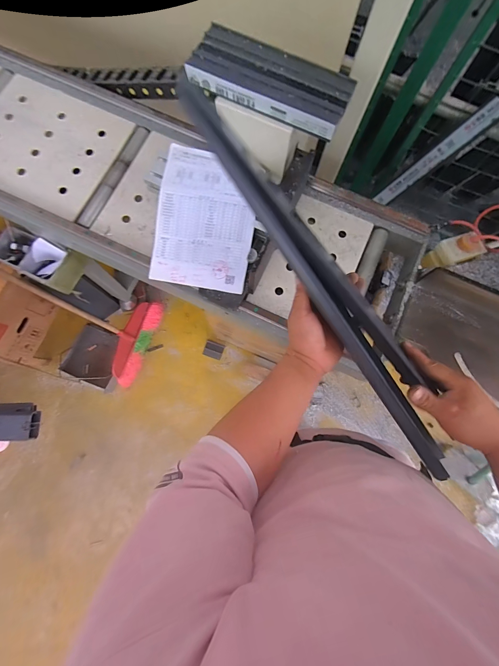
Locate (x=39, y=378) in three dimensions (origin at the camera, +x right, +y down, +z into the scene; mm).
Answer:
(-937, 204, 1363)

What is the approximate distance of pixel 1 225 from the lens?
3.016 ft

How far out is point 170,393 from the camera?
4.776ft

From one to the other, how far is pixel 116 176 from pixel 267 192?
1.825 ft

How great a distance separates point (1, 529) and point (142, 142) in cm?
159.9

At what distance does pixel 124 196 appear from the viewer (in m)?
0.74

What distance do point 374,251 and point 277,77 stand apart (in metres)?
0.40

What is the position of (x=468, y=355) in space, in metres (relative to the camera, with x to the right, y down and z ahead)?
(0.482, 0.050, 0.674)

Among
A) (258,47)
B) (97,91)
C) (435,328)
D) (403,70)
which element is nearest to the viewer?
(258,47)

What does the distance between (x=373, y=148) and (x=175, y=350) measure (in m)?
1.18

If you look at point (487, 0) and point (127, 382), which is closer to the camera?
point (487, 0)

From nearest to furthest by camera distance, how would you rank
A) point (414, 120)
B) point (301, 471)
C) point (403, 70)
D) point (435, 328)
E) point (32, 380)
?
1. point (301, 471)
2. point (435, 328)
3. point (403, 70)
4. point (414, 120)
5. point (32, 380)

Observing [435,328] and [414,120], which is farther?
[414,120]

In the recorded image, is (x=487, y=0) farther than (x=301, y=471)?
Yes

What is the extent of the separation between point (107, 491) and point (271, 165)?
4.750ft

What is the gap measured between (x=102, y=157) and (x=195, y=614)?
2.931ft

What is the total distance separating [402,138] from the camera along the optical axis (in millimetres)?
1108

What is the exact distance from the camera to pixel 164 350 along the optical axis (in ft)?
4.74

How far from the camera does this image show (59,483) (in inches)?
52.61

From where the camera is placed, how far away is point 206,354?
1.46m

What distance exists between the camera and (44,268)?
0.92 meters

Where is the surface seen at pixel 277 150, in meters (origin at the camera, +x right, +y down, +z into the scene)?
(0.056, -0.367, 0.615)

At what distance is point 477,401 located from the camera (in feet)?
1.23
